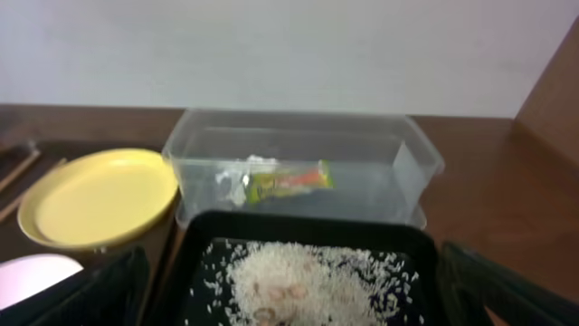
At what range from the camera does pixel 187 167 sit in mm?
315

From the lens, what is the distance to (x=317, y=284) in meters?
0.310

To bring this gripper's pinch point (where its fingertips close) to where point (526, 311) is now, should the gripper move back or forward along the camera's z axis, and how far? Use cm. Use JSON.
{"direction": "back", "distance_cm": 3.7}

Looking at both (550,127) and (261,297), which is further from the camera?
(550,127)

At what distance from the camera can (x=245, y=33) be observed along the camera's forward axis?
0.542 m

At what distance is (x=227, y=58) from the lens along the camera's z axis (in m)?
0.569

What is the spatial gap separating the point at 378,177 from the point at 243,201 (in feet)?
0.595

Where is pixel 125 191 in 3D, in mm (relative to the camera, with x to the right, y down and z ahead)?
(-226, 42, 409)

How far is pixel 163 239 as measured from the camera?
34.7 centimetres

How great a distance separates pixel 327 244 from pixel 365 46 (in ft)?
1.295

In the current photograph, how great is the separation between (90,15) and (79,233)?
0.397 metres

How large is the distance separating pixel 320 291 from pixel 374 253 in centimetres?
8.7

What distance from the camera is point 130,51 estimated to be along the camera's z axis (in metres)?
0.557

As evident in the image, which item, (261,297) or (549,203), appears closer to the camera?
(261,297)

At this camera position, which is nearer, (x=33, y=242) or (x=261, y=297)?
(x=261, y=297)

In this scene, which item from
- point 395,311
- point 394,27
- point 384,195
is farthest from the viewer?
point 394,27

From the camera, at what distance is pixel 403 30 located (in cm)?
54.2

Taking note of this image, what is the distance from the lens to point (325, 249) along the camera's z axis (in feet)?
1.148

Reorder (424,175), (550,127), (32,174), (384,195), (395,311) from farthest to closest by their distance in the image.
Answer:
(550,127), (32,174), (384,195), (424,175), (395,311)

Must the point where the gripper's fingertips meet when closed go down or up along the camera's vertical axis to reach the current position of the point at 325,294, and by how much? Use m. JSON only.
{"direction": "down", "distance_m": 0.102}

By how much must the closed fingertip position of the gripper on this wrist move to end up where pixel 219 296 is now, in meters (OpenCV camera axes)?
(-0.068, 0.102, 0.202)

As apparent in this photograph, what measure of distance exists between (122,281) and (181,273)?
235mm

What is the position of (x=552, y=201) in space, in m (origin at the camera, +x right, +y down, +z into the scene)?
(0.402, 0.060, 0.440)

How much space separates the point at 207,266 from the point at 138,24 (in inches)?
17.89

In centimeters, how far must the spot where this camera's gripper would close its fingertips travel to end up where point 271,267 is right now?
24.5

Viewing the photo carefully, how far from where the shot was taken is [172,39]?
1.786 ft

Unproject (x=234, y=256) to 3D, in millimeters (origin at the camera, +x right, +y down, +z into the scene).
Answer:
(-60, 109, 336)
